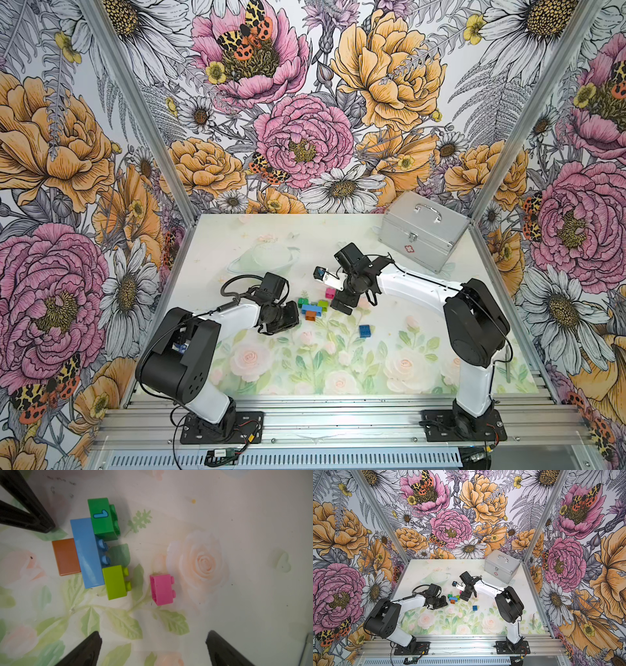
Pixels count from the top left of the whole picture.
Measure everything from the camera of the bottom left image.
> What lateral correction lines the TCP up with the dark green brick seen at <102, 519> (inches)? A rough figure will do.
2 to the left
> Do I correct left or right to get aligned with the light blue bar seen at <85, 553>?
left
> To have my jaws aim straight at the dark green brick seen at <102, 519>, which way in my camera view: up or down?
up
> Is the lime brick seen at <114, 581> to the gripper's left or to its right?
left
> How far is it from the fingertips to the pink brick seen at <162, 589> (inches)? A rough figure will do. Leave out the unit.
2
